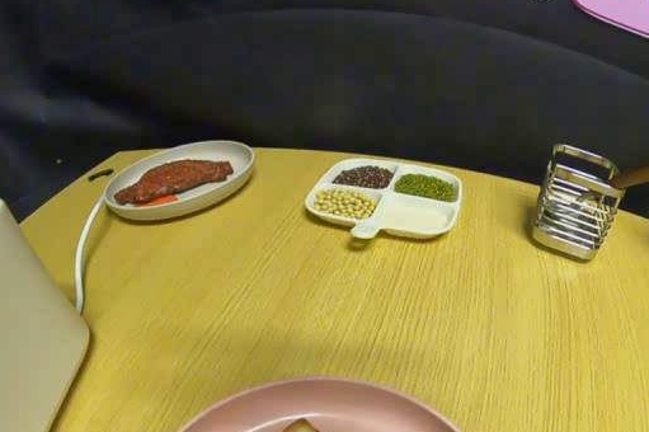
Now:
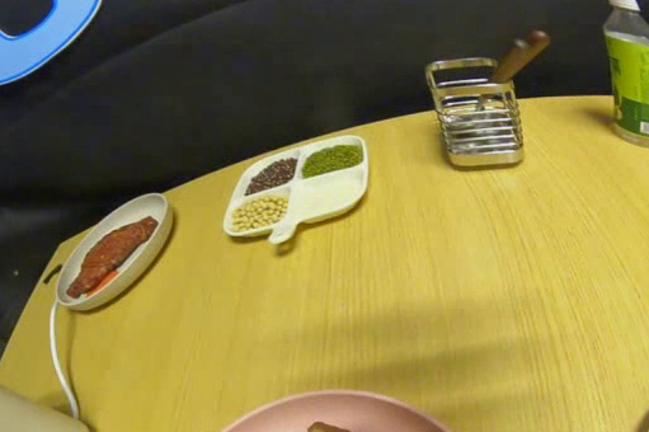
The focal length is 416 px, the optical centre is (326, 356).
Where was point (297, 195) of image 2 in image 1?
[386, 204]
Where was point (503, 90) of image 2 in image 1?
[612, 195]
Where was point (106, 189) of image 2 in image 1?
[193, 120]
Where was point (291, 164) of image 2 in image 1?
[386, 175]
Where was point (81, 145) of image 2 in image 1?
[202, 70]
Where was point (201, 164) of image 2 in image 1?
[298, 138]
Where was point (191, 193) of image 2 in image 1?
[278, 159]
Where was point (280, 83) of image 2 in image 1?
[415, 100]
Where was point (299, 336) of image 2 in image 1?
[348, 328]
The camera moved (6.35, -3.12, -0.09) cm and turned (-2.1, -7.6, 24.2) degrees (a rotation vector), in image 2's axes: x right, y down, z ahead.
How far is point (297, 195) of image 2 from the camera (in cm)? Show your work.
Same point in image 1: (386, 204)
Lens distortion: too large to triangulate
Depth by eye ≈ 39.4 cm
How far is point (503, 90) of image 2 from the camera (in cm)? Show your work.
Same point in image 1: (612, 195)
Lens distortion: too large to triangulate
Depth by eye ≈ 25.9 cm
